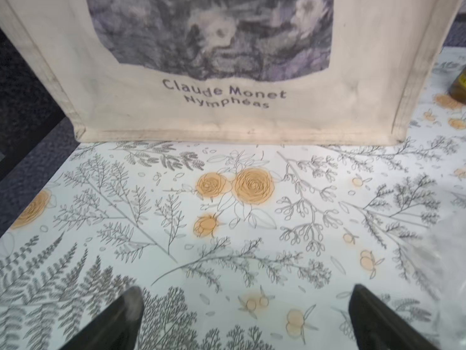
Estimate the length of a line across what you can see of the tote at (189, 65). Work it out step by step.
Actual size: about 32.6 cm
Edge pixels: (30, 65), (431, 65)
Size in the image = 431 - 30 = 401 px
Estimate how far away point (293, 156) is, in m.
0.218
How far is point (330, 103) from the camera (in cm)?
18.5
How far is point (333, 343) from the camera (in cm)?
13.4
